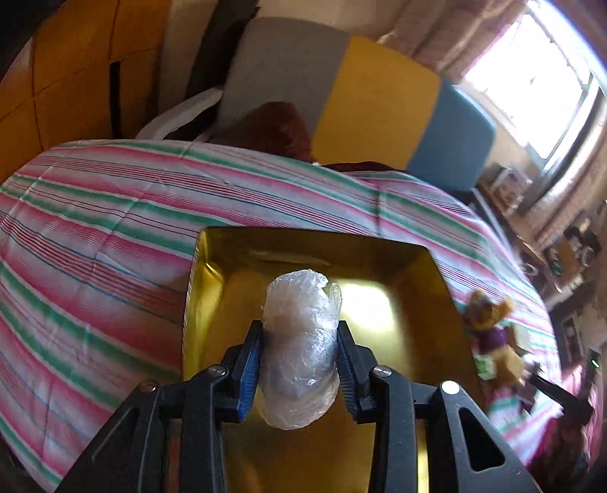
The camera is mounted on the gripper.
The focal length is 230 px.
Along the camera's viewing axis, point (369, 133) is 73.4 centimetres out.
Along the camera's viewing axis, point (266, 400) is 9.9 centimetres out.
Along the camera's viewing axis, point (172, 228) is 25.0 centimetres out.
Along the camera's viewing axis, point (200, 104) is 55.7 centimetres out.
